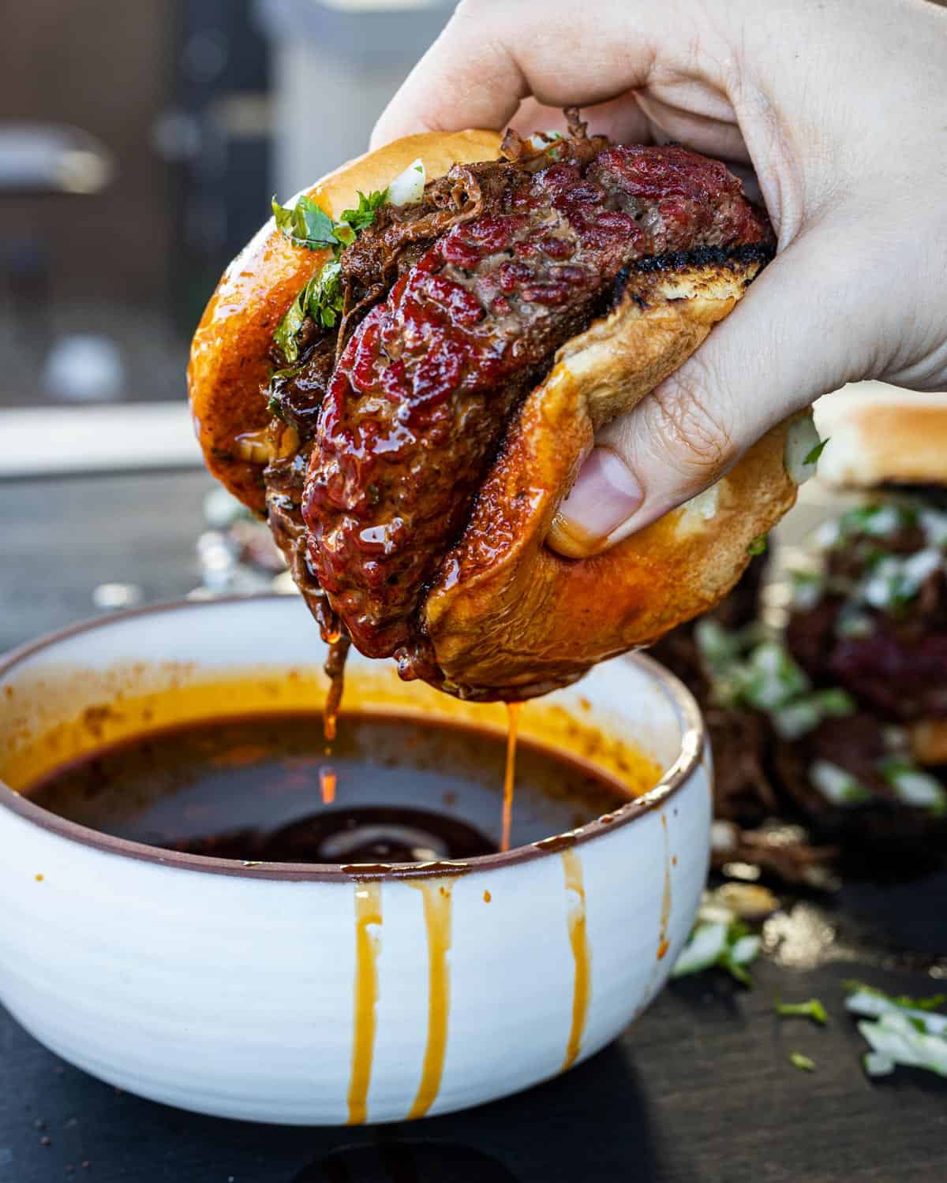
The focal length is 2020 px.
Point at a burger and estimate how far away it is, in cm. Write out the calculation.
Pixel: (482, 394)
Opposite edges: (387, 654), (577, 115)
Apparent span = √((577 − 387)² + (654 − 115)²) = 572 px
Real span ≈ 10.2 cm
Distance from the camera = focal length × real span ÷ apparent span = 2020 × 10.2 ÷ 572 = 36.0 cm
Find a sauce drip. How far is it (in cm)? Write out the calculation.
Pixel: (364, 998)
Opposite edges: (357, 1124), (369, 882)
Apparent span = √((369 − 357)² + (1124 − 882)²) = 242 px
Real span ≈ 4.2 cm
Distance from the camera = focal length × real span ÷ apparent span = 2020 × 4.2 ÷ 242 = 35.1 cm
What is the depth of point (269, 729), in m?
0.464
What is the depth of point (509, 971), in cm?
35.8
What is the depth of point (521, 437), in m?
0.347
